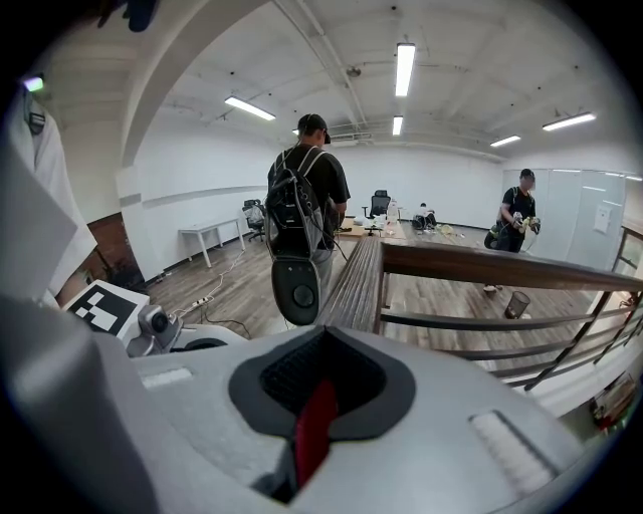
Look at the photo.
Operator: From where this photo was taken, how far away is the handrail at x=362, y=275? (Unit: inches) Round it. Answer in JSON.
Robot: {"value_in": 8}
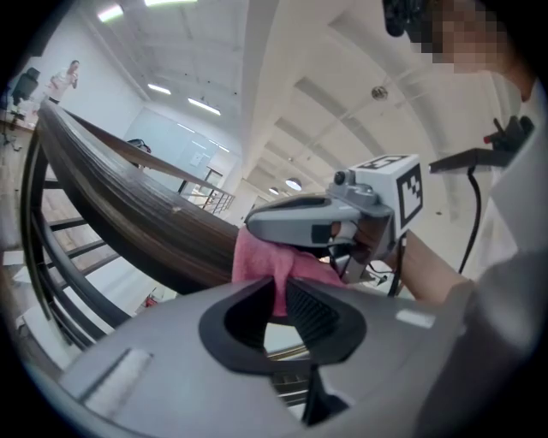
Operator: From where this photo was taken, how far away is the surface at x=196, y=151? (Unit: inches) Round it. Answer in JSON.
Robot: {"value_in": 150}
